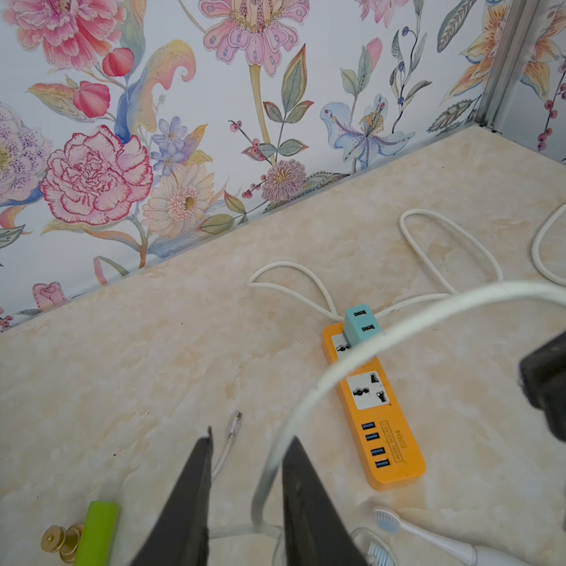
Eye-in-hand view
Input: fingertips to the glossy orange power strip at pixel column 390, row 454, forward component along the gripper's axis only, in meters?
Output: 0.128m
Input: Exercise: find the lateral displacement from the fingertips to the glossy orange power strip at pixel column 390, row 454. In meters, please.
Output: Right 0.130m
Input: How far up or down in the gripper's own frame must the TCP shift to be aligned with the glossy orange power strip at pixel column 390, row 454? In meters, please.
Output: Down 0.180m
